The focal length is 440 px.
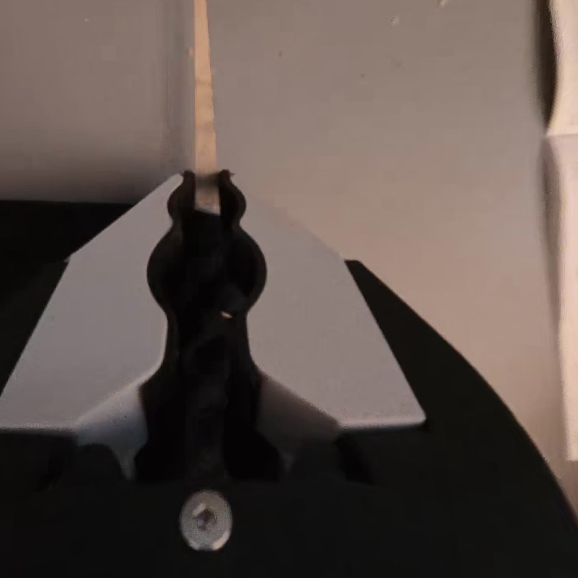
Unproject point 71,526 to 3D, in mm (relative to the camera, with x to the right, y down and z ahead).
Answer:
(-25, 26, 52)

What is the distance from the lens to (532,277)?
0.231 m

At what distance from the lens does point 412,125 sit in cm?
19.5

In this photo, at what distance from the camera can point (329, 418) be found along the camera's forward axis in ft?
0.233

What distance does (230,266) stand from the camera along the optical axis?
0.360 feet

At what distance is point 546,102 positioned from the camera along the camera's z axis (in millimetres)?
218

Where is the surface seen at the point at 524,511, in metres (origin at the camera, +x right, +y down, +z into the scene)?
(0.027, 0.026, 0.066)

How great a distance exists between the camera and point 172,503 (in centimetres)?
5.5

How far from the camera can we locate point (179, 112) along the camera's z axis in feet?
0.513

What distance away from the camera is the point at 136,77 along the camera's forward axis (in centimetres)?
14.8

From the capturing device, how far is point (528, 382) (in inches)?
9.40
